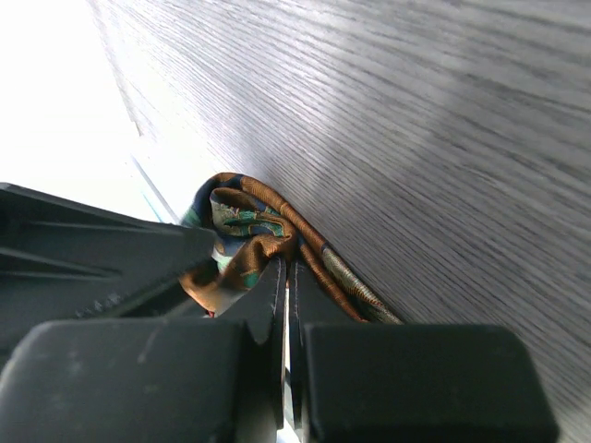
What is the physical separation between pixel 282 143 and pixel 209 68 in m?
0.054

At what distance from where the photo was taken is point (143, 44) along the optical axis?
216mm

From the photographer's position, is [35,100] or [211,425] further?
[35,100]

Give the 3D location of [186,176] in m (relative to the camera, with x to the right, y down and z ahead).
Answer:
(-0.086, -0.035, 0.281)

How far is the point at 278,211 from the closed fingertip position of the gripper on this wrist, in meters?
0.022

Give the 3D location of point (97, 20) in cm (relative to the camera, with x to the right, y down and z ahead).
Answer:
(-16.5, -16.6, 29.6)

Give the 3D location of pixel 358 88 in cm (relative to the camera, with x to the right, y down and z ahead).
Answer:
(1.5, -3.1, 8.5)

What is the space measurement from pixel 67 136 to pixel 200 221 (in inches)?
19.24

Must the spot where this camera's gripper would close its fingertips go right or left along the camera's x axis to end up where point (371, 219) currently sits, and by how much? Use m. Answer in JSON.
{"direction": "right", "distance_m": 0.024}

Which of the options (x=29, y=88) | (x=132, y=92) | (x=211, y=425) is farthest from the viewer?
(x=29, y=88)

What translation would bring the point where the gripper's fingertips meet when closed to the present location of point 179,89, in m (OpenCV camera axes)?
(-0.062, -0.091, 0.048)

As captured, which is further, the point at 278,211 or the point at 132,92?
the point at 132,92

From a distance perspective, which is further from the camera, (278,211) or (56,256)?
(278,211)

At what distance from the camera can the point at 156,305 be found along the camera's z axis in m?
0.136

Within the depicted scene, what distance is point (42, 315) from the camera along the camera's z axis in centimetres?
11.1

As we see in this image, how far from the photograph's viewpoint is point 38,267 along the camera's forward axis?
119mm

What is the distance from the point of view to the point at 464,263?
8.2 centimetres

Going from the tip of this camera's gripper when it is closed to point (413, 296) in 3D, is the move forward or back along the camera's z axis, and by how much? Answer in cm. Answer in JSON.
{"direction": "back", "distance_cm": 4.5}

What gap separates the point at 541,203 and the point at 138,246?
12.1cm

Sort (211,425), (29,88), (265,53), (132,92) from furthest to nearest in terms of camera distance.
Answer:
(29,88) → (132,92) → (265,53) → (211,425)

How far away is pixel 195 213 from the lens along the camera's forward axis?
0.541 feet

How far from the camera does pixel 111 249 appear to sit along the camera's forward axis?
12.9 centimetres

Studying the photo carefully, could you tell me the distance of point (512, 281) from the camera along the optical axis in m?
0.074

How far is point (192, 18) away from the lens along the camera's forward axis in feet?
0.470

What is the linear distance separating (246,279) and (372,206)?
58 mm

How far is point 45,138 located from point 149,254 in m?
0.513

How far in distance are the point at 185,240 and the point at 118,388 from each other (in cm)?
10.8
